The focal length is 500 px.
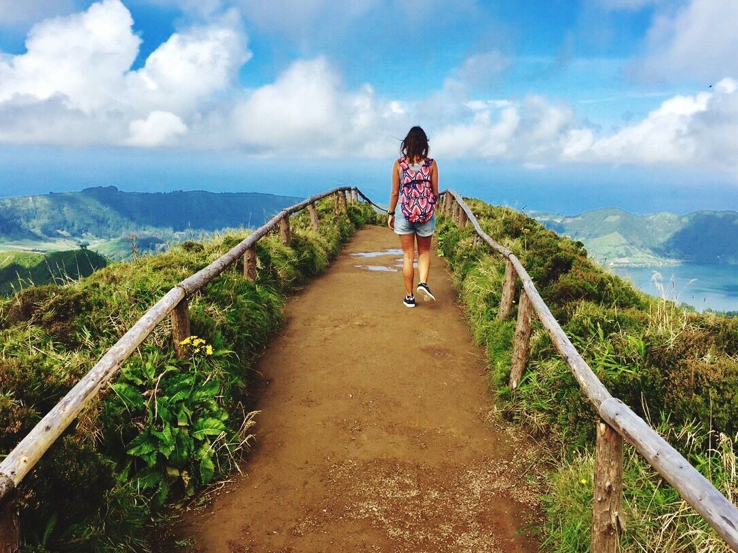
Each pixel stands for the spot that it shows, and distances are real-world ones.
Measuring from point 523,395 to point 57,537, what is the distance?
4.11m

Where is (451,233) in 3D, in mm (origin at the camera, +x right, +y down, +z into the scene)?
(2093, -1089, 12639)

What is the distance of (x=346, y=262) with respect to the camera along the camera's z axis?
1207cm

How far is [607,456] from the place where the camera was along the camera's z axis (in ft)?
9.69

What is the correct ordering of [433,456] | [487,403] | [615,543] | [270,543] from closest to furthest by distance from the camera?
[615,543]
[270,543]
[433,456]
[487,403]

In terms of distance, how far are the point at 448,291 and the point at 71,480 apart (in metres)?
7.27

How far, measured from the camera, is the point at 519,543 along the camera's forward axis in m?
3.61

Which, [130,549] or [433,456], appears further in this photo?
[433,456]

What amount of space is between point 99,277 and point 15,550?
211 inches

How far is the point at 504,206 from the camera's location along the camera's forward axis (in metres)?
17.0

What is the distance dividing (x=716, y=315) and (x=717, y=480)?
11.2ft

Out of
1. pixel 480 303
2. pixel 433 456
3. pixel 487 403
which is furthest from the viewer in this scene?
pixel 480 303

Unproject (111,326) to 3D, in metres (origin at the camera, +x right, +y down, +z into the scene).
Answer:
(-2.79, 0.54, 5.56)

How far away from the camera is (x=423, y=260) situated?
27.0 feet

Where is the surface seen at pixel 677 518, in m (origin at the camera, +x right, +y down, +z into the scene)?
(1.95, 1.53, 3.15)

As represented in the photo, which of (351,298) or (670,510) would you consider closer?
(670,510)

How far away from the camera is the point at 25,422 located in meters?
3.50

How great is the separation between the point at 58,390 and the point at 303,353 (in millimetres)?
3017

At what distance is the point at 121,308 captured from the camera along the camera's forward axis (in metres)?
5.84

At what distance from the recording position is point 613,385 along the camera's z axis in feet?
15.0

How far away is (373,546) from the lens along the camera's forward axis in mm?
3566

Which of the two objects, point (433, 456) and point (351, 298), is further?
point (351, 298)

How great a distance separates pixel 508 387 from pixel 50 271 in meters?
5.85
